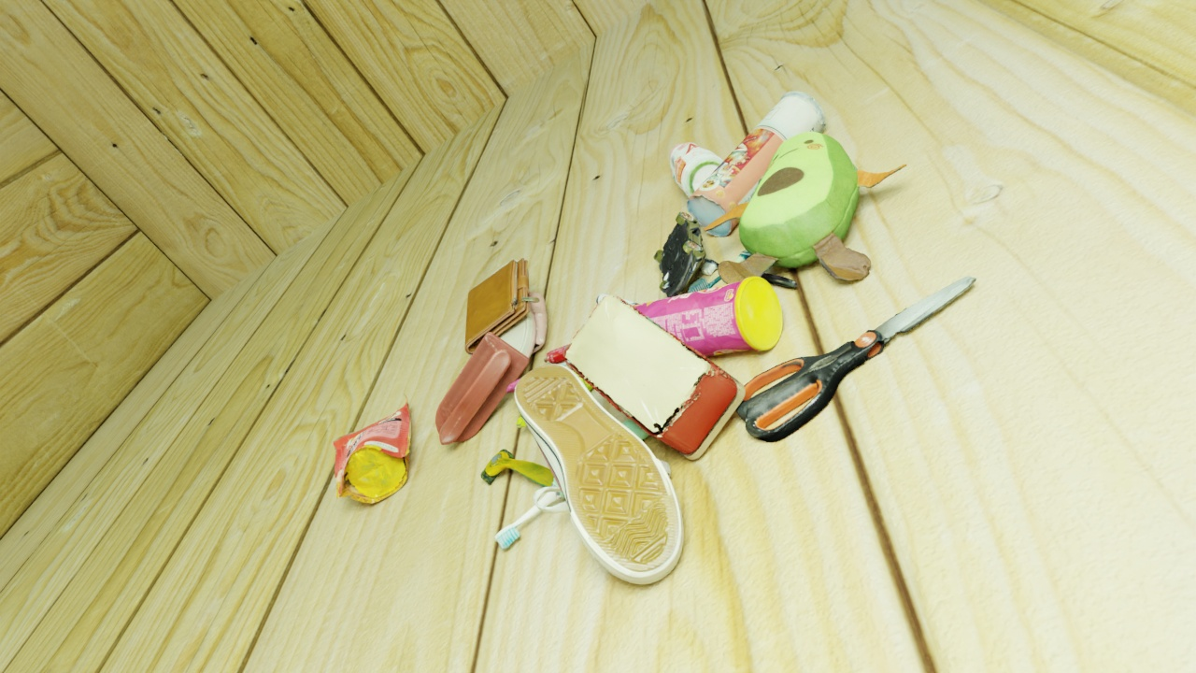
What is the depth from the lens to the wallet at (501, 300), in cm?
116.4
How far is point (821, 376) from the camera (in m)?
0.735
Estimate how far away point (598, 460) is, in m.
0.708
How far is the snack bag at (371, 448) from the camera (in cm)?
115.5
